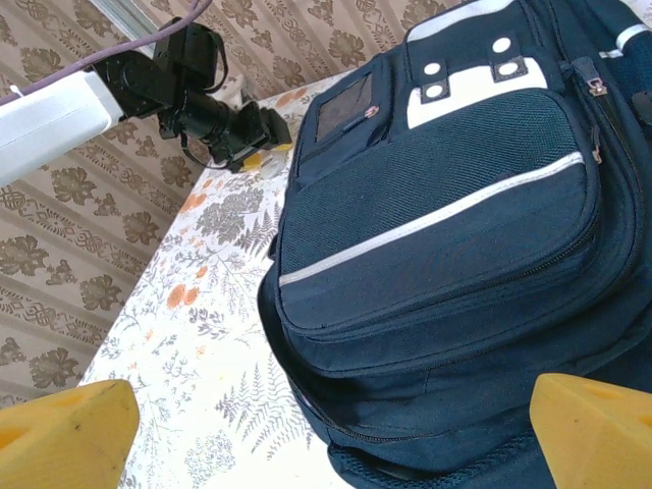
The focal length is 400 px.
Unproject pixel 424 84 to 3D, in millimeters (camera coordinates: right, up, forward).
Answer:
(85, 144, 355)

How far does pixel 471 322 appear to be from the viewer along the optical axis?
8.79 inches

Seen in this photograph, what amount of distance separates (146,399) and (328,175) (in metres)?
0.379

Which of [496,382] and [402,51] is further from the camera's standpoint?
[402,51]

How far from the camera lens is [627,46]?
11.99 inches

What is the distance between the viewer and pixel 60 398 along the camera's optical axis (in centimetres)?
8.1

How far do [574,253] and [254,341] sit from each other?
339 millimetres

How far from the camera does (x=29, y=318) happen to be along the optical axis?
638 millimetres

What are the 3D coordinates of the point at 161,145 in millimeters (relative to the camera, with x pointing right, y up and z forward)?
(-341, 201, 805)

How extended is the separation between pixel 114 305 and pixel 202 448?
43.9 centimetres

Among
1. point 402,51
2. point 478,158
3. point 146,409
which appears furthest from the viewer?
point 146,409

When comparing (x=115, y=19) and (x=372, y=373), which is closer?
(x=372, y=373)

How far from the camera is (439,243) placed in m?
0.248

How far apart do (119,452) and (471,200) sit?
222mm

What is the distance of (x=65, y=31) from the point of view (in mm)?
673

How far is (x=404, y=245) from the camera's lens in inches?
10.43

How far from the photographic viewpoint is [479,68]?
13.28 inches

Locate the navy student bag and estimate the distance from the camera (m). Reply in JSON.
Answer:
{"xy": [438, 204], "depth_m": 0.267}
